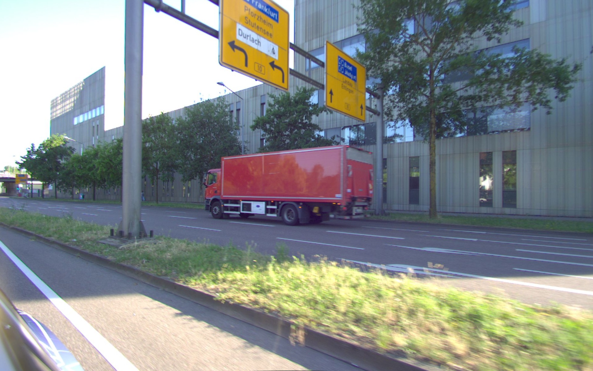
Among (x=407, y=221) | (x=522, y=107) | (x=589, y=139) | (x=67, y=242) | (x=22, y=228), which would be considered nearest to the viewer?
(x=67, y=242)

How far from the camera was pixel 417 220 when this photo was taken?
16298 millimetres

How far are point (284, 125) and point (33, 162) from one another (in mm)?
60833

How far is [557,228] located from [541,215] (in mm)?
7892

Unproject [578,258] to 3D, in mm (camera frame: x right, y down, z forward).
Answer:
(6625, 1664, 7110)

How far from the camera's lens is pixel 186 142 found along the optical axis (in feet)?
89.4

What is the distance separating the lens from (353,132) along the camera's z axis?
27.9 meters

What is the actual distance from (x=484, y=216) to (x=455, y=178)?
4.63 m

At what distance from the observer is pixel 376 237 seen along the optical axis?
34.4 feet

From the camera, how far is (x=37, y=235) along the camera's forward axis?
9212 millimetres

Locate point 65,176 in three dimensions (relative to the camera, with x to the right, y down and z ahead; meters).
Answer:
(-39.43, -1.31, 53.53)

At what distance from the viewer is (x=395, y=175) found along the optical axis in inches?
538

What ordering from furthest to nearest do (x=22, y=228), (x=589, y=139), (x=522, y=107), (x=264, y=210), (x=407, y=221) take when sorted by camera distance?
(x=522, y=107), (x=589, y=139), (x=407, y=221), (x=264, y=210), (x=22, y=228)

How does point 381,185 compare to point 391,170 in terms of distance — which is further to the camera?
point 391,170

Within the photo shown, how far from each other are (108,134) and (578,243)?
7045 cm

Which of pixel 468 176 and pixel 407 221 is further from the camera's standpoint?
pixel 468 176

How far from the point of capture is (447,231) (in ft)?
42.4

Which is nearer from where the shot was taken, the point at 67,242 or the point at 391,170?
the point at 67,242

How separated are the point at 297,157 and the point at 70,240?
8780 mm

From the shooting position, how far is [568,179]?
1835 centimetres

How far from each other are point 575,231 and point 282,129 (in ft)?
52.9

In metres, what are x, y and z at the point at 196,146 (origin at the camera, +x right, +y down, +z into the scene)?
(-8.46, -3.30, 27.27)

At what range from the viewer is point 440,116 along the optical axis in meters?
18.9
